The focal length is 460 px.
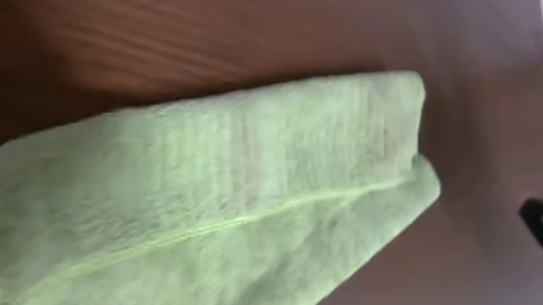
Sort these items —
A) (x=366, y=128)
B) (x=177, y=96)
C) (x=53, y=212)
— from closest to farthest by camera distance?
(x=53, y=212) < (x=177, y=96) < (x=366, y=128)

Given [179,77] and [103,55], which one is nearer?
[103,55]

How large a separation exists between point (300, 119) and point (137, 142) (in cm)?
10.2

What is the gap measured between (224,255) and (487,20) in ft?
1.701

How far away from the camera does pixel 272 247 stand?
229 mm

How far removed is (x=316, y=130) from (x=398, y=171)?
10.0cm

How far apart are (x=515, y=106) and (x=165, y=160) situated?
1.905ft

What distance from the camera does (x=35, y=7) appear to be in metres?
0.169

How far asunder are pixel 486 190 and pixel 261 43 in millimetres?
353

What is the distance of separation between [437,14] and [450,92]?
0.256ft

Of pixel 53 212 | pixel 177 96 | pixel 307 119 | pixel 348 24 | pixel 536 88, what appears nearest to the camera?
pixel 53 212

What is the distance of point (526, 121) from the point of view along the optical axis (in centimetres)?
66.3

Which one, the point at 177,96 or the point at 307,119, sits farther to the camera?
the point at 307,119

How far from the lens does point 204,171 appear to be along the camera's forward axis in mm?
199

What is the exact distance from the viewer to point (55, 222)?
0.502ft

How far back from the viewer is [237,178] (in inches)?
8.44

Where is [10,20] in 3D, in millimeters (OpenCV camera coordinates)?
(-95, -48, 161)

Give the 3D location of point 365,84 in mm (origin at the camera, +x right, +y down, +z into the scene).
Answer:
(61, -44, 308)

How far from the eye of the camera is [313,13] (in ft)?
1.005

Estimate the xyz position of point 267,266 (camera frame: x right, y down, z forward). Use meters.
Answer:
(-0.002, 0.057, 0.224)

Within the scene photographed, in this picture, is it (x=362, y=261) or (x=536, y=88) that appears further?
(x=536, y=88)

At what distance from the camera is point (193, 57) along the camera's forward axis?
0.224m

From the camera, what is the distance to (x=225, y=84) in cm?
23.7
